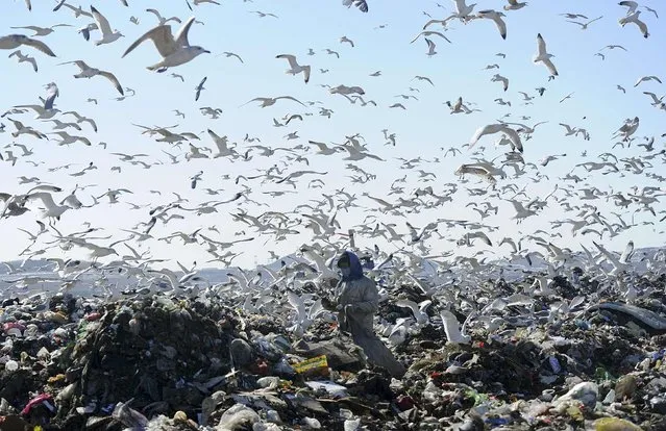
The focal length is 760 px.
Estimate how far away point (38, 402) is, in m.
6.289
